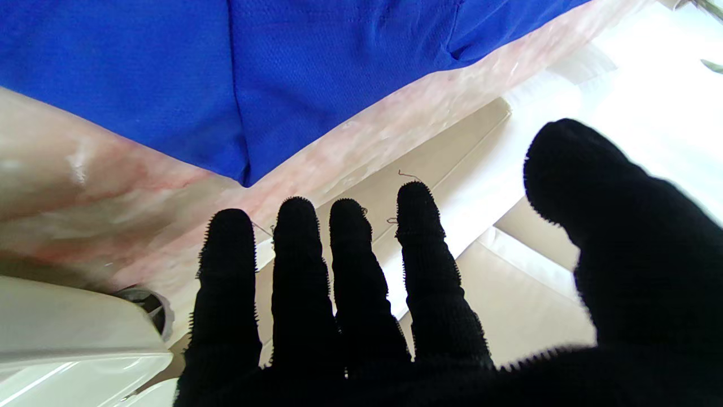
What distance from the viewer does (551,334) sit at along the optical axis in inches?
13.29

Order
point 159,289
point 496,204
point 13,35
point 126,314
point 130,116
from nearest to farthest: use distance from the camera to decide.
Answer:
1. point 13,35
2. point 130,116
3. point 126,314
4. point 159,289
5. point 496,204

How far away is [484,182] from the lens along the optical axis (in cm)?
40.8

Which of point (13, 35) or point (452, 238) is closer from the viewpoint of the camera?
point (13, 35)

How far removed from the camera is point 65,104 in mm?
113

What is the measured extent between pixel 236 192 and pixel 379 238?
168 mm

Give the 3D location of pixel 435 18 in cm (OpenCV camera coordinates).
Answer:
(5.0, -12.8, 21.3)

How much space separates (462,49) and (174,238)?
0.278 m

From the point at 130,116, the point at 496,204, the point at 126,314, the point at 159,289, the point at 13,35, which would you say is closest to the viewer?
the point at 13,35

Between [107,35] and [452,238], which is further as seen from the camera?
[452,238]

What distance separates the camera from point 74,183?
148mm

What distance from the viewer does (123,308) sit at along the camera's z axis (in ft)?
0.635

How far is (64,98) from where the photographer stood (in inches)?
4.41

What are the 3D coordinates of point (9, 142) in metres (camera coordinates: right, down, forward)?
(-0.138, -0.024, 0.118)

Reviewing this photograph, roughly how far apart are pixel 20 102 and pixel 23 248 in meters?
0.089

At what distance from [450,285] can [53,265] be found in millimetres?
224

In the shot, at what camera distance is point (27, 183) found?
13.4cm

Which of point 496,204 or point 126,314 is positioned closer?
point 126,314

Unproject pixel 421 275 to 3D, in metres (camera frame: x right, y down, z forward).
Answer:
(0.019, 0.024, 0.102)

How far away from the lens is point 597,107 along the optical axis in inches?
21.00

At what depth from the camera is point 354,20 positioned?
0.564ft

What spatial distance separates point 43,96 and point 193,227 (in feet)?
0.476

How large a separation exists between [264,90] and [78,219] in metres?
0.122
